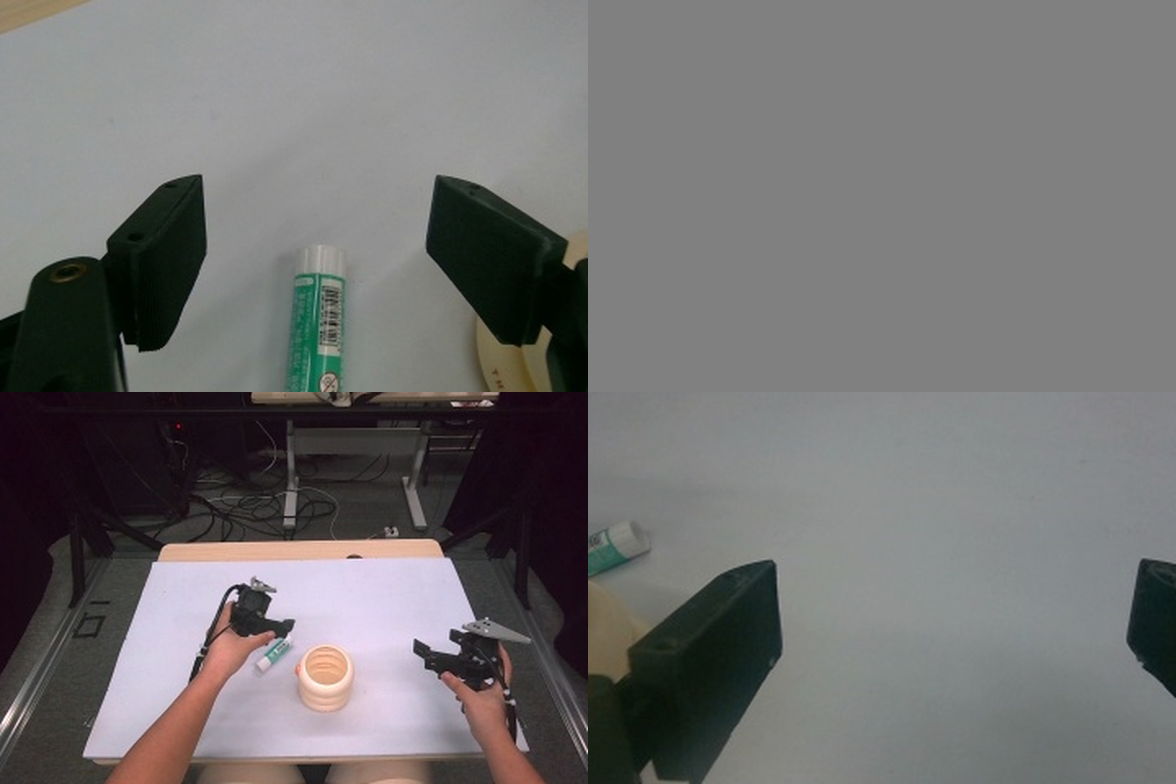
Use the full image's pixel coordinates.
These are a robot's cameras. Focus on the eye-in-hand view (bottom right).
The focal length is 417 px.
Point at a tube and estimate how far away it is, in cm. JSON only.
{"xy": [604, 549], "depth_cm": 28.6}
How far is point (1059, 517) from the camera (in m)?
0.261
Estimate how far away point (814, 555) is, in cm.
27.3
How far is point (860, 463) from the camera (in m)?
0.335
